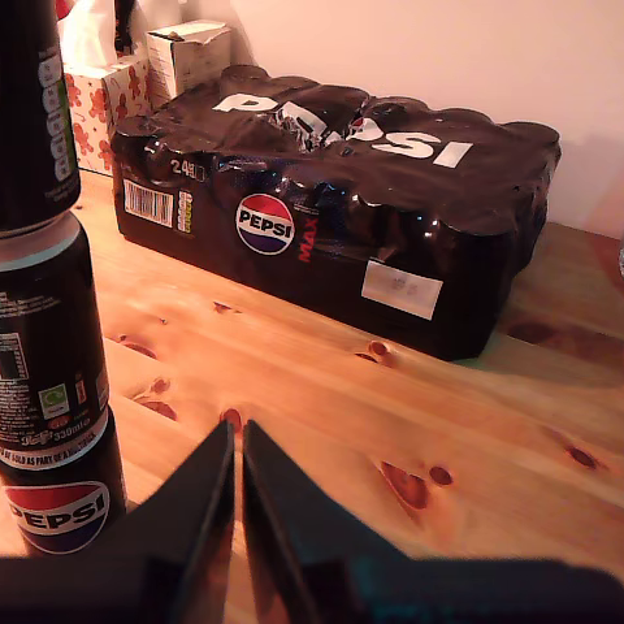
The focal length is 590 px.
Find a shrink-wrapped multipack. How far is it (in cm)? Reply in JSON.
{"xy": [350, 195], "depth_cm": 47.7}
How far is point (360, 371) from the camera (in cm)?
48.6
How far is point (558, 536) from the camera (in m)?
0.37
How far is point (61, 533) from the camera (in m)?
0.31
